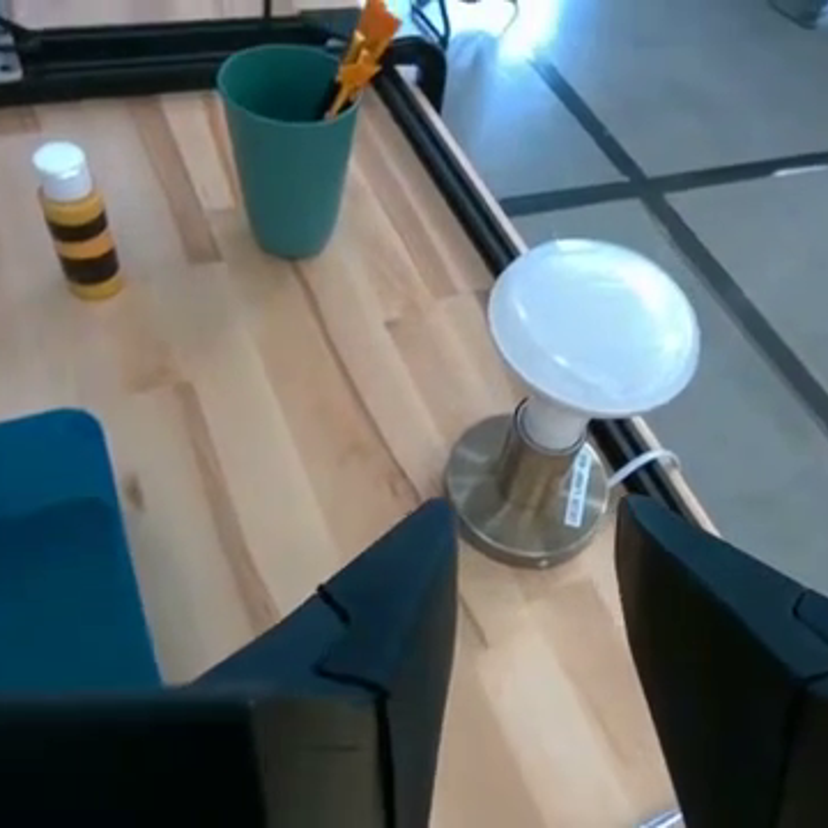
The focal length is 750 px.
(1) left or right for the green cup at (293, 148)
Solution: left
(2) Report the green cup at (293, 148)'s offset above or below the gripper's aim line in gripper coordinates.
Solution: 0.044 m up
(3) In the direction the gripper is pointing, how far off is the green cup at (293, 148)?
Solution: approximately 0.380 m
